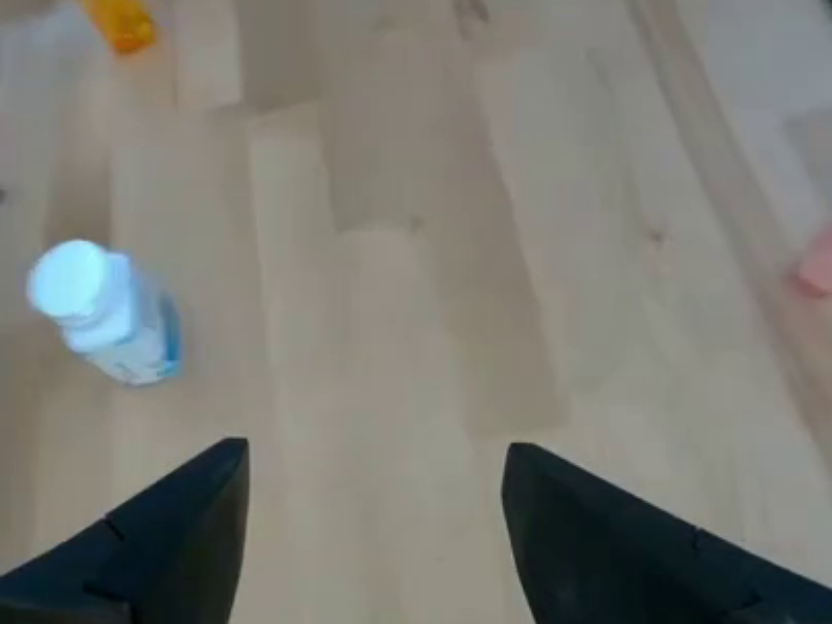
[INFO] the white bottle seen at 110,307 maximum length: 9 cm
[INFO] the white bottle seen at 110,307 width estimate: 5 cm
